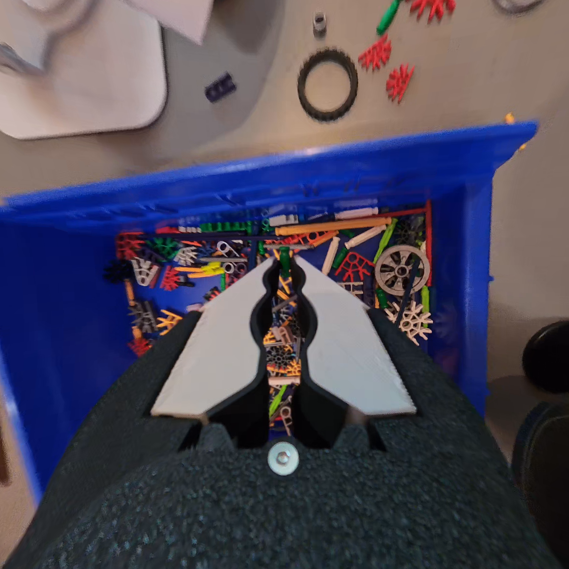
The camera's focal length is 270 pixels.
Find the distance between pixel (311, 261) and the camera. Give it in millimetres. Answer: 219 mm.
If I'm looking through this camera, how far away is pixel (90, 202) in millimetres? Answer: 144 mm.
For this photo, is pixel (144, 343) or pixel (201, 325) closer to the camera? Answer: Pixel (201, 325).
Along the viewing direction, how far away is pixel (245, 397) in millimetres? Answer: 67 mm.
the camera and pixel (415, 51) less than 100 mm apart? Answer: No.
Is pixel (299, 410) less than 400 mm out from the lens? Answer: Yes.
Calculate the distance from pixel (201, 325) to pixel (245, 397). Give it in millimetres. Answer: 32 mm.
